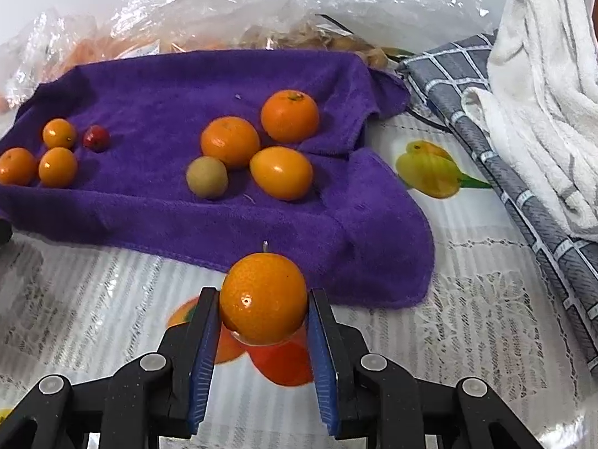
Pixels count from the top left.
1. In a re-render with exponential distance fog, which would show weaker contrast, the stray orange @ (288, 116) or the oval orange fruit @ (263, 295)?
the stray orange
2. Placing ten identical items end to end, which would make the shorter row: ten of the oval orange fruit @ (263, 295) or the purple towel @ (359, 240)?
the oval orange fruit
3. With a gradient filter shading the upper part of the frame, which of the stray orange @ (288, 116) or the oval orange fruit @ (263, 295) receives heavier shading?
the stray orange
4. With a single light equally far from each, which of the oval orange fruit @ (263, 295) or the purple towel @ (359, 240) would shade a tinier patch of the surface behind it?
the oval orange fruit
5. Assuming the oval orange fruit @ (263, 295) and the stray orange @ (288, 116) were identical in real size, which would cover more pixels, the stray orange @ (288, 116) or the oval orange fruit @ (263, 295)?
the oval orange fruit
